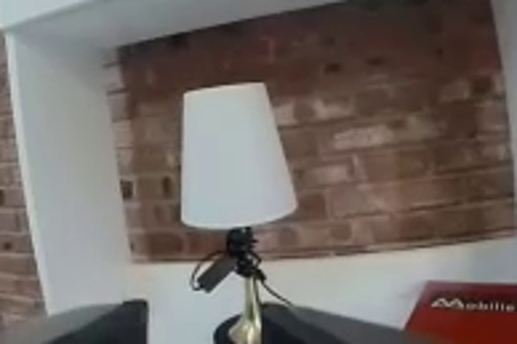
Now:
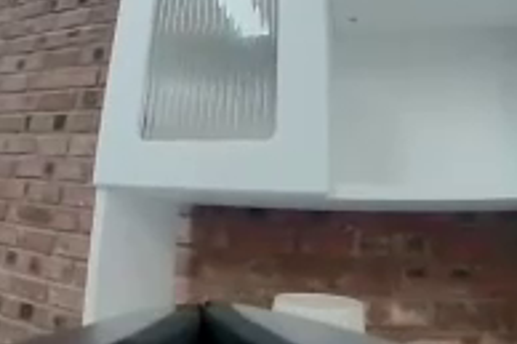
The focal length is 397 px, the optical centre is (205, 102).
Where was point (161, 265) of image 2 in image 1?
[97, 111]
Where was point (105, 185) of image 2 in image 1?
[10, 28]
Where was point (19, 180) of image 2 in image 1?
out of view
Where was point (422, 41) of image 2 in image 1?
out of view
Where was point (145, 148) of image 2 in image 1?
out of view
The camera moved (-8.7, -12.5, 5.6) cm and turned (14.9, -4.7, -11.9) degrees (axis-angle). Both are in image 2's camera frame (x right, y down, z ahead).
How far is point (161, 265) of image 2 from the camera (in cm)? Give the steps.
In image 1: (97, 111)
Lens distortion: too large to triangulate
Depth by eye ≈ 65.7 cm
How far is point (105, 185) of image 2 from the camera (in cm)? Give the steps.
In image 1: (10, 28)
Lens distortion: too large to triangulate
Depth by eye ≈ 51.0 cm
